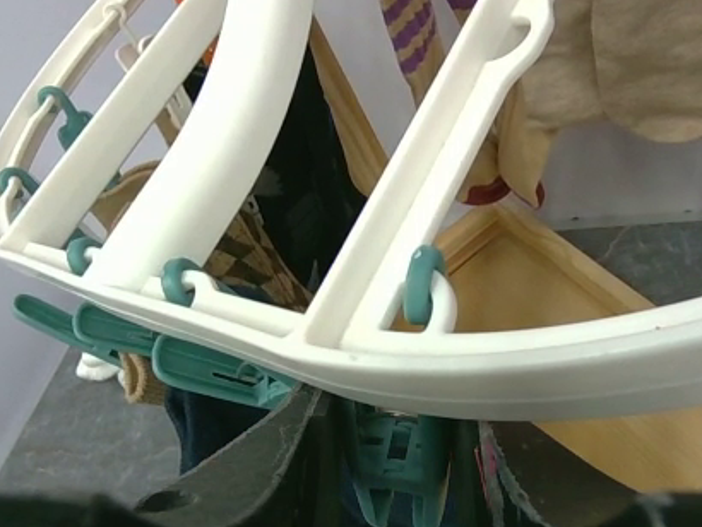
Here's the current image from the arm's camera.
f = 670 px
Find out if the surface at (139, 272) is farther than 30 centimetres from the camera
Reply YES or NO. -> NO.
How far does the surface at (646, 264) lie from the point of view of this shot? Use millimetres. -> Close to 596 millimetres.
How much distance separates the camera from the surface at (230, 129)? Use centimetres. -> Depth: 16.9 centimetres.
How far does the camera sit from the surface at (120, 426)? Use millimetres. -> Around 757 millimetres.
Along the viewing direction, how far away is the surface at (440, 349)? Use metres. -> 0.092 metres.
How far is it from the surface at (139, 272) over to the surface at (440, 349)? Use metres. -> 0.088 metres or so.
